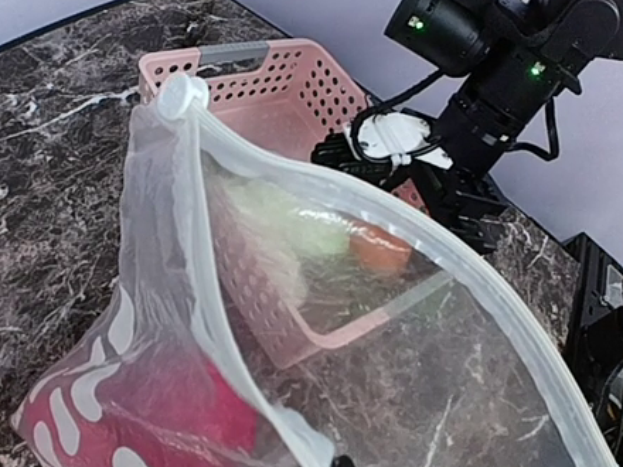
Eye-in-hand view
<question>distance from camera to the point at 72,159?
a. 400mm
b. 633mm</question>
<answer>a</answer>
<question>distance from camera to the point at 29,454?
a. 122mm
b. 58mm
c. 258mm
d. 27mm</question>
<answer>c</answer>
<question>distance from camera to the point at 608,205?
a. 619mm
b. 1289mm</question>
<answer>a</answer>
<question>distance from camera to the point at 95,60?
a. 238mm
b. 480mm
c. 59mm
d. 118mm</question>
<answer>b</answer>
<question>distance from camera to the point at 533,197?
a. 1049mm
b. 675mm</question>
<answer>b</answer>
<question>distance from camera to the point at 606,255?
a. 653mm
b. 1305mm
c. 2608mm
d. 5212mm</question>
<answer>a</answer>
